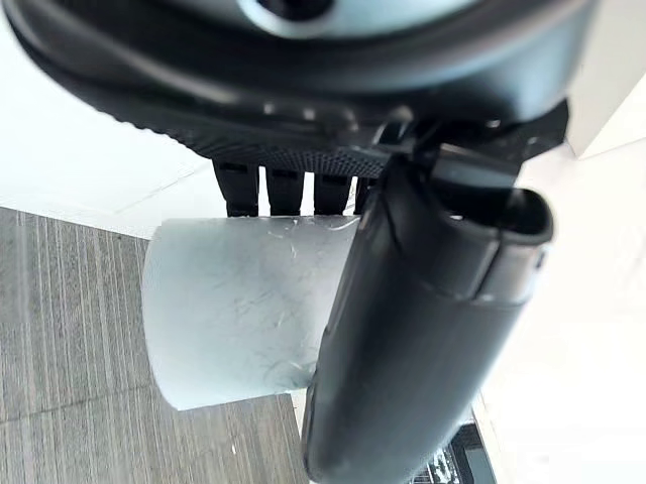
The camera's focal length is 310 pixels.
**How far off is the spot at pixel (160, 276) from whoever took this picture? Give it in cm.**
8.8

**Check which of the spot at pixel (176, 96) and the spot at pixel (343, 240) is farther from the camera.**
spot at pixel (343, 240)

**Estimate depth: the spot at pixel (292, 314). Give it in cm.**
8.5

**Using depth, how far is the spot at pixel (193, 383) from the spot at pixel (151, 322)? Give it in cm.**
2.0

